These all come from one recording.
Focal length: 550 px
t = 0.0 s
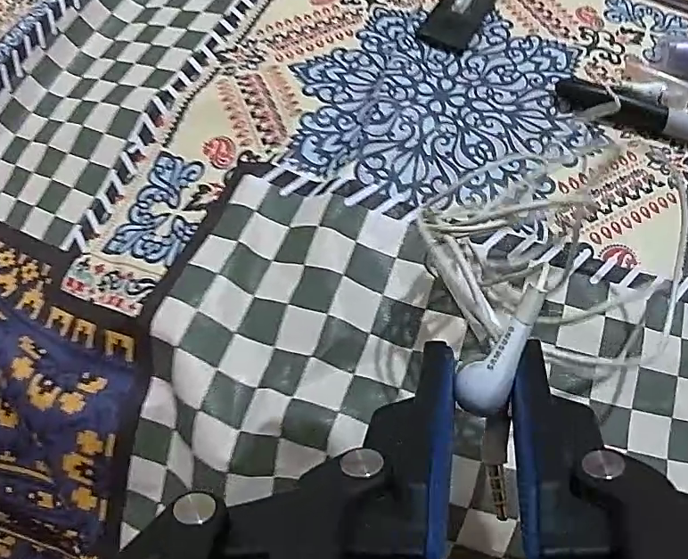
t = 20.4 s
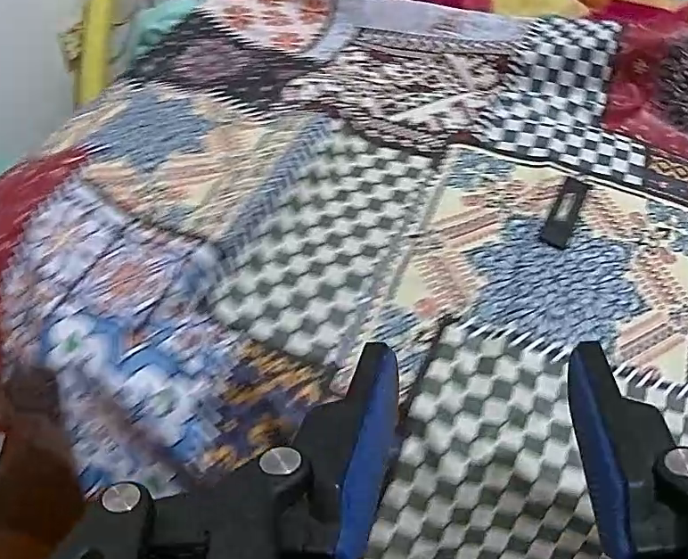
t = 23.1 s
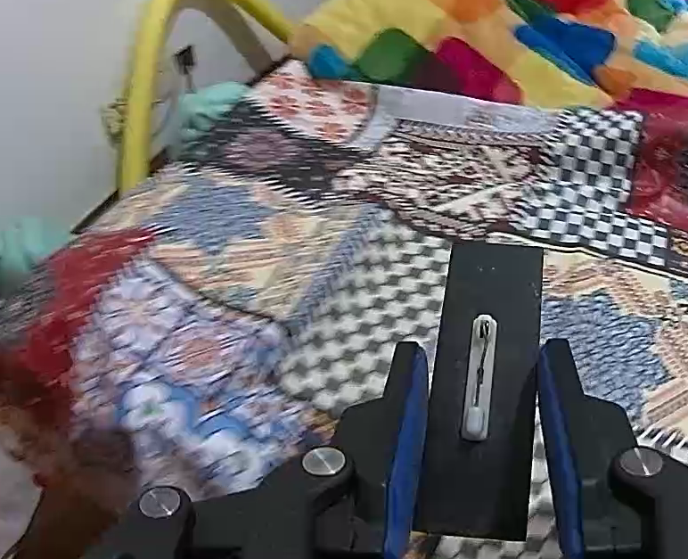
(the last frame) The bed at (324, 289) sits 45.6 centimeters from the camera.
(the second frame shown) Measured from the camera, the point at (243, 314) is 38.5 centimeters away.
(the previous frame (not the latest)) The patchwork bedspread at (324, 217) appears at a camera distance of 43.1 centimeters.
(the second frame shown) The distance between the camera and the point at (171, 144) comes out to 45.1 centimeters.
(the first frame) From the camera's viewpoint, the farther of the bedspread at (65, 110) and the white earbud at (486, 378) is the bedspread.
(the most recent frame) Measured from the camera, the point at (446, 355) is 12.5 centimeters away.
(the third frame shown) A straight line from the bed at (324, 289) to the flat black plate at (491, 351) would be 34.0 centimeters long.
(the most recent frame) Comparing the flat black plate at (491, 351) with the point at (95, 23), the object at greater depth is the point at (95, 23).
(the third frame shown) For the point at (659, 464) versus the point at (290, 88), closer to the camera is the point at (659, 464).
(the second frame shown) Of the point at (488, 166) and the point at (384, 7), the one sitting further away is the point at (384, 7).
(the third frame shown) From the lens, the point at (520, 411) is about 11.2 centimeters away.
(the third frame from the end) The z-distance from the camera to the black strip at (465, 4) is 23.7 centimeters.
